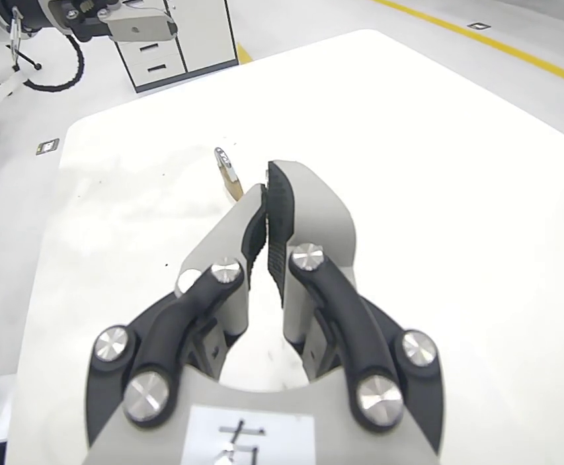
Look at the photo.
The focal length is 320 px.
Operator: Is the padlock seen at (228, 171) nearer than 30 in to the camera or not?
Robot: yes
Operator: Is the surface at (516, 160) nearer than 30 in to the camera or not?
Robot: yes
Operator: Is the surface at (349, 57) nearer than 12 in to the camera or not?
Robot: no
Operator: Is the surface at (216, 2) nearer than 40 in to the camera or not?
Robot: no
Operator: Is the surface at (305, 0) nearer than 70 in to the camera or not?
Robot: no
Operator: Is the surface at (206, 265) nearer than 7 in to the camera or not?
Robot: yes
